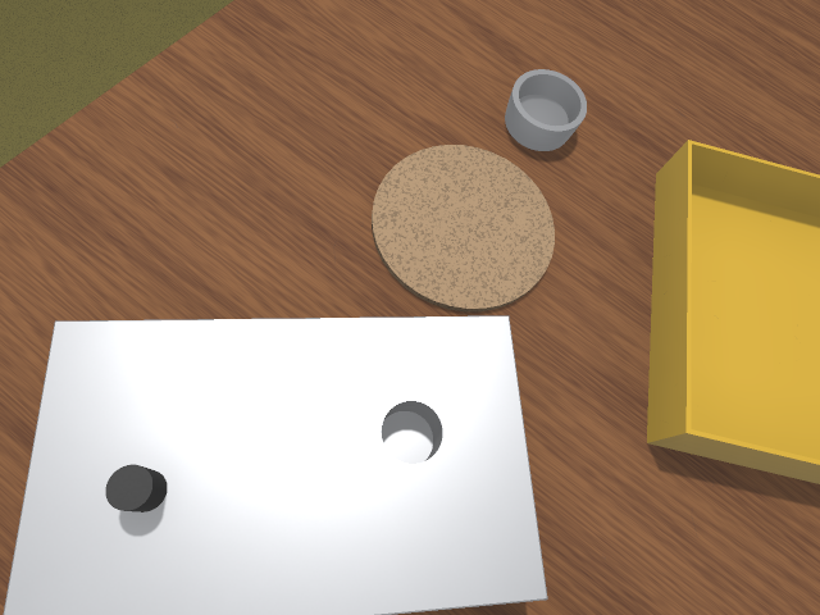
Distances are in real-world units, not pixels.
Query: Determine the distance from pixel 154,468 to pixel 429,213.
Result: 15.2 centimetres
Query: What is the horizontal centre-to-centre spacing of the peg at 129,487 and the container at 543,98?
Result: 24.0 centimetres
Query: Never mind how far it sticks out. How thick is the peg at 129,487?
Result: 1.3 centimetres
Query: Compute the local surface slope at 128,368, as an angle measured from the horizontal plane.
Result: 0°
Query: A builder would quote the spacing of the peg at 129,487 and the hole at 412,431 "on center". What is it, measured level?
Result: 8.7 centimetres
